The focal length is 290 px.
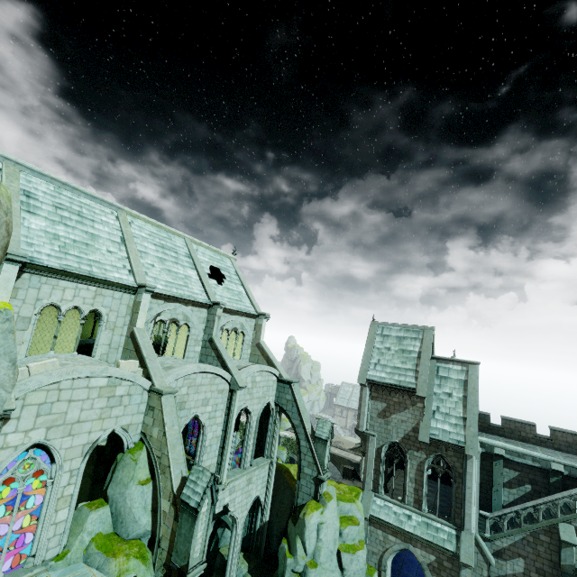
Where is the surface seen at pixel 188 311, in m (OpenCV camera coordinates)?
(-7.05, 1.63, 20.42)

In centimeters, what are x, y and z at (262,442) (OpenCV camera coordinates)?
(-212, 1265, 2375)

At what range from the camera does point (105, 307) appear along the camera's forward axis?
51.5ft

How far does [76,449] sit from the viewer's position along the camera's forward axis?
462 inches

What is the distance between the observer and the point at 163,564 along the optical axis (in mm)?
11586

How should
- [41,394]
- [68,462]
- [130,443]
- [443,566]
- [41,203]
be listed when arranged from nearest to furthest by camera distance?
[41,394] → [68,462] → [130,443] → [41,203] → [443,566]

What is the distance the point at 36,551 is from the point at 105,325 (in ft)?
30.3

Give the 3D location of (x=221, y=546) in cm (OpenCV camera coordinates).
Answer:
(-537, 2065, 2306)

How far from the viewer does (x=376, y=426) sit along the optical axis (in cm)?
2436

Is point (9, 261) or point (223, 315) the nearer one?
point (9, 261)

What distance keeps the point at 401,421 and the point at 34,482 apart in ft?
92.3

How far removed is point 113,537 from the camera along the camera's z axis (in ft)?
40.0

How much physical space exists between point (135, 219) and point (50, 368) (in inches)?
514

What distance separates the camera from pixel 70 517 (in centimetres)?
1168

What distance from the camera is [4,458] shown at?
9.92 meters

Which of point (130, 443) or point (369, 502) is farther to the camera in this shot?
point (369, 502)

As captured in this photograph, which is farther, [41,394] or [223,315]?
[223,315]

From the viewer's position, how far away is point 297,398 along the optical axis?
22.7 meters

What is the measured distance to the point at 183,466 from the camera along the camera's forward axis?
1290 cm

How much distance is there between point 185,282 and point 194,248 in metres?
5.39

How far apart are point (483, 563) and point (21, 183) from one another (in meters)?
36.4

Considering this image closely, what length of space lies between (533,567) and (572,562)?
7.32ft

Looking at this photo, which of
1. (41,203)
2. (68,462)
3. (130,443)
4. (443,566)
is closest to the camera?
(68,462)
